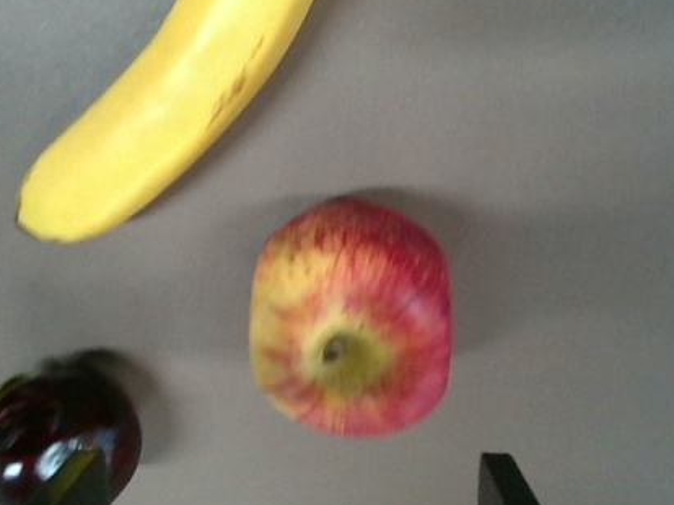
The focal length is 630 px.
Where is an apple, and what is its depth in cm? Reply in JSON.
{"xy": [350, 289], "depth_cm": 17.9}
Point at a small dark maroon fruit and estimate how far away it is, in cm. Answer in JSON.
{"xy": [64, 411], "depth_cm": 24.1}
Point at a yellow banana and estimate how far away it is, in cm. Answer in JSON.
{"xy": [231, 25], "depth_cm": 18.0}
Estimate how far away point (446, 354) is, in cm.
18.8
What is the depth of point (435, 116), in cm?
21.9
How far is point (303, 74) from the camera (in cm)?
22.0
